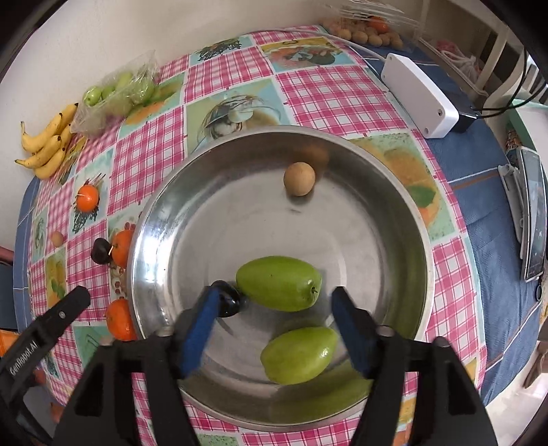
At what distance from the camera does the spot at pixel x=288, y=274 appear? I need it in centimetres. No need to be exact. around 13 cm
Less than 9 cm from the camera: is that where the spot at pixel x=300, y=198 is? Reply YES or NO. NO
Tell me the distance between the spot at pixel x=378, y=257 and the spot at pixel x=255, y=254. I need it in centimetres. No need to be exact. around 10 cm
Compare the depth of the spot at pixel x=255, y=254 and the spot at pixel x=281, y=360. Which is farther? the spot at pixel x=255, y=254
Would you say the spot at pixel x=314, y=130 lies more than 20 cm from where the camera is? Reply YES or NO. NO
